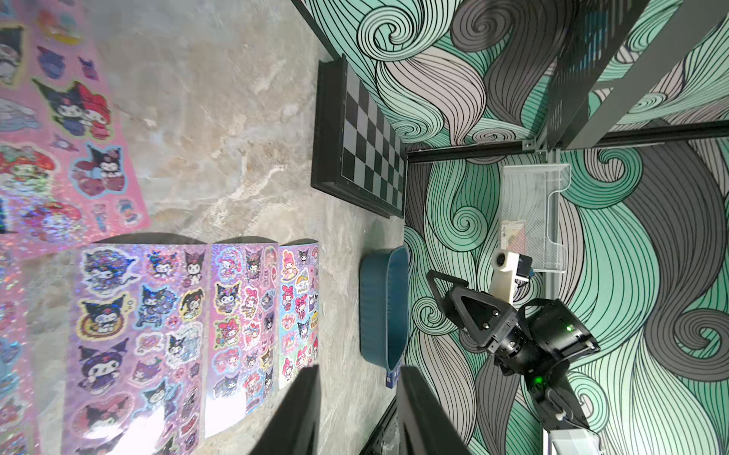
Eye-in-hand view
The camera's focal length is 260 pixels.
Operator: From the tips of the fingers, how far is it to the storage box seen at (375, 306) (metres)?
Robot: ~0.421 metres
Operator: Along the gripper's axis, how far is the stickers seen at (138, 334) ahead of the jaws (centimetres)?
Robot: ~7.2 centimetres
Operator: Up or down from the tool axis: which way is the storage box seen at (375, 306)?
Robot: Down
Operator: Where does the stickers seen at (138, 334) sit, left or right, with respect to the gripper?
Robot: Left
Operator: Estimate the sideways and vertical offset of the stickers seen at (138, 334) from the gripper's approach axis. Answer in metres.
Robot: Left by 0.162 metres, down by 0.059 metres
